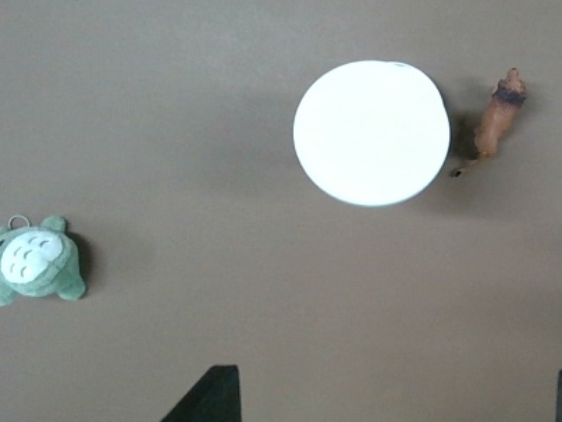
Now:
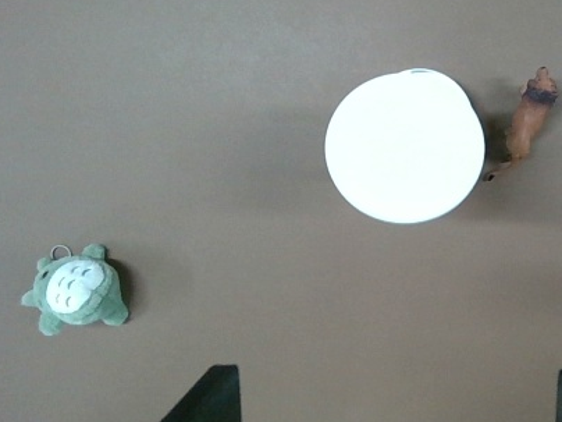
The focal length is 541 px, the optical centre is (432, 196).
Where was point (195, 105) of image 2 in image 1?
[168, 82]
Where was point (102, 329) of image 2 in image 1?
[56, 302]
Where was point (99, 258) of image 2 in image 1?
[59, 230]
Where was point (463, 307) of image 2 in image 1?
[424, 299]
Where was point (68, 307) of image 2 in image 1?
[23, 277]
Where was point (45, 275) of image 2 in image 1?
[0, 244]
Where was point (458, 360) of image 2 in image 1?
[415, 351]
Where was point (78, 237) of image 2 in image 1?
[38, 208]
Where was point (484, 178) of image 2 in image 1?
[451, 174]
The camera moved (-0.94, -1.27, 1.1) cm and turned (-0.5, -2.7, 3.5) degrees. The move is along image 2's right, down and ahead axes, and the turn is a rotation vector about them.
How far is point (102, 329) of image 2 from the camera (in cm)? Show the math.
In image 1: (56, 302)
Lens distortion: too large to triangulate
Depth ~ 66.0 cm
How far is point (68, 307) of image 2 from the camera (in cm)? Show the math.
In image 1: (23, 277)
Lens distortion: too large to triangulate
Depth ~ 58.6 cm
